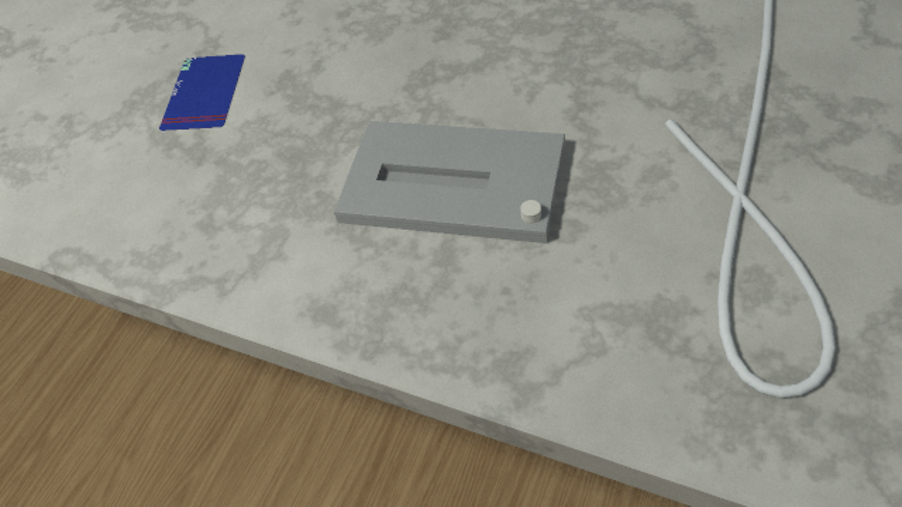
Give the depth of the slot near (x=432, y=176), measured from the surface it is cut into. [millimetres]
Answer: 8
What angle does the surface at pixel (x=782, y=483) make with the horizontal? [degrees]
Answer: 0
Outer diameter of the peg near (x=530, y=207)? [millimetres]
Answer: 13
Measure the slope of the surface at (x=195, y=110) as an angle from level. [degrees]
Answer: 0
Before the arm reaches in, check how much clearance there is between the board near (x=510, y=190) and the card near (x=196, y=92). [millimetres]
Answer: 122
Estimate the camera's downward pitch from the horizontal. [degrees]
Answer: 53
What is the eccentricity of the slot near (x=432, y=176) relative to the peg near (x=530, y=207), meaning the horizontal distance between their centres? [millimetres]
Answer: 77
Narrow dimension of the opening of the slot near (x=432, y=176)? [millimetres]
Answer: 16
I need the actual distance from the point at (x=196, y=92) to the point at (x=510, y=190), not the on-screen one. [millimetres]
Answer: 291
